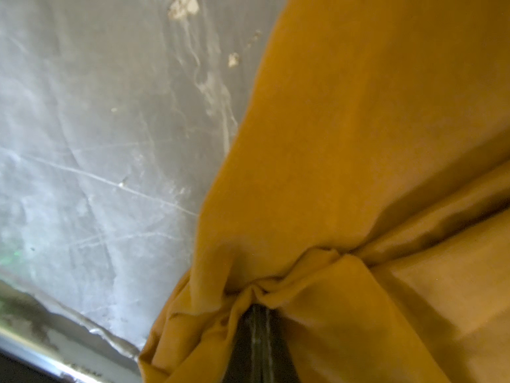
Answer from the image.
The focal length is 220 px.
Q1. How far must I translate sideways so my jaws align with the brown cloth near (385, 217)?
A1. 4.3 cm to the right.

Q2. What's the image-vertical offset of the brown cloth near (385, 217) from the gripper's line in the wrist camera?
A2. 4.8 cm up.

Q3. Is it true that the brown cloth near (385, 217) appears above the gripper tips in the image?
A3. Yes.

